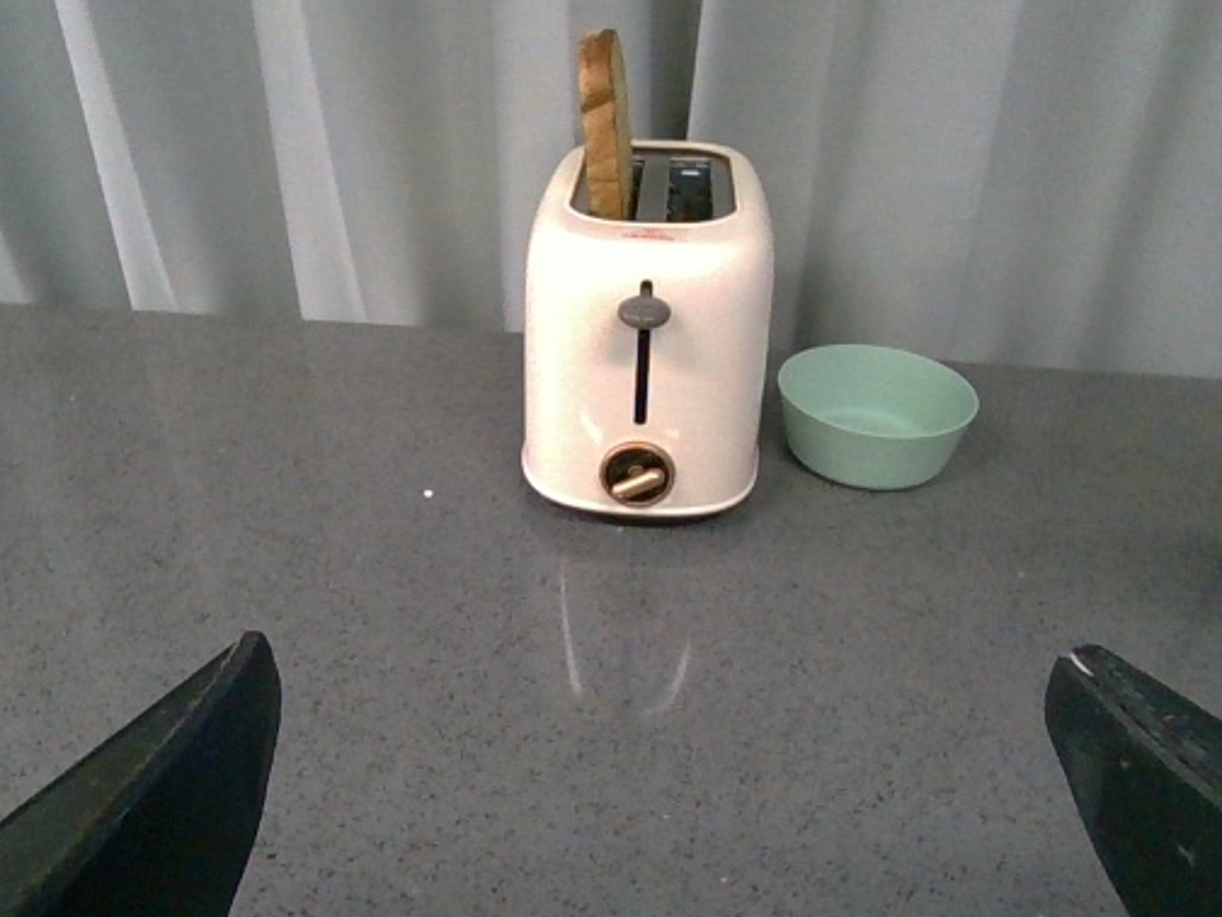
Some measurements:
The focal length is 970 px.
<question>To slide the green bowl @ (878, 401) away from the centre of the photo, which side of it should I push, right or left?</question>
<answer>Left</answer>
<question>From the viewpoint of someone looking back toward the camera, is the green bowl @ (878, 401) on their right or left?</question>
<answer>Left</answer>
